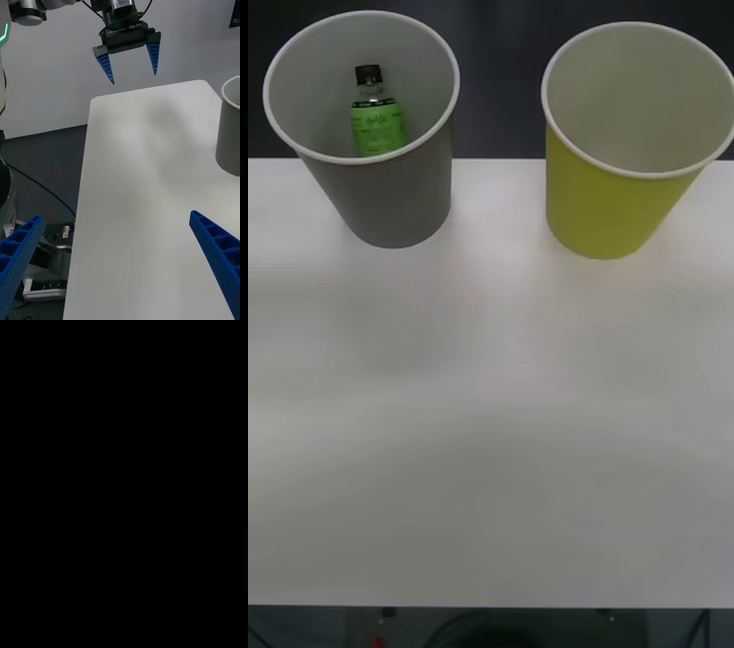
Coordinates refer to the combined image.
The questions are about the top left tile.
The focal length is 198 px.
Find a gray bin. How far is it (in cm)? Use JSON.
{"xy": [231, 130], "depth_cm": 49.0}
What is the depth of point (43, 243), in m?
0.747
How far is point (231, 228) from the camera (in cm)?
47.4
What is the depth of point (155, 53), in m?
0.482
